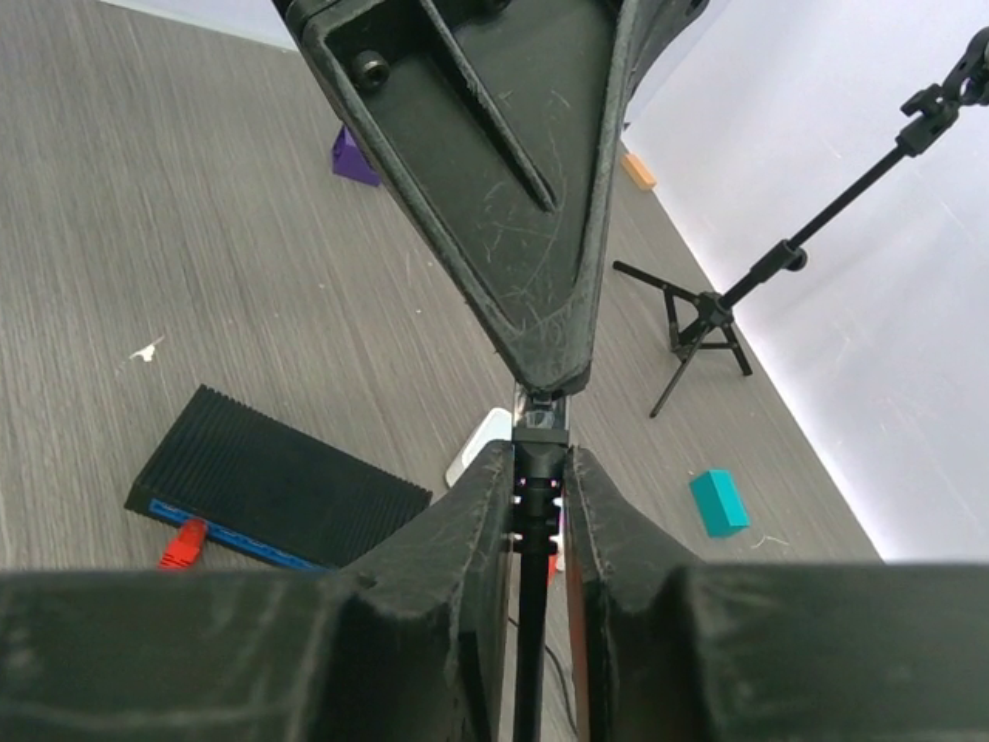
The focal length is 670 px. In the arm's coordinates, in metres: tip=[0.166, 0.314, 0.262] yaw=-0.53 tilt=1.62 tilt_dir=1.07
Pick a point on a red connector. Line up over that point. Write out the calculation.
Red connector: pixel (187, 544)
Going straight down, the gripper lands at: (251, 733)
Offset right in the image ≈ -0.054 m
Offset up in the image ≈ 0.069 m
Image right, in the arm's axes = (cos(yaw), sin(yaw)) = (cos(-0.53), sin(-0.53)) = (0.863, -0.506)
Image up, in the arm's axes = (-sin(yaw), cos(yaw)) = (0.506, 0.863)
Move = offset right * image right + offset up * image up = -0.054 * (0.863, -0.506) + 0.069 * (0.506, 0.863) = (-0.012, 0.087) m
Target = tip + move = (0.166, 0.314) + (-0.012, 0.087) = (0.154, 0.401) m
Distance to move = sqrt((-0.012)^2 + 0.087^2) = 0.088 m
Lined up to begin with (within 0.02 m)? 0.088 >= 0.02, so no
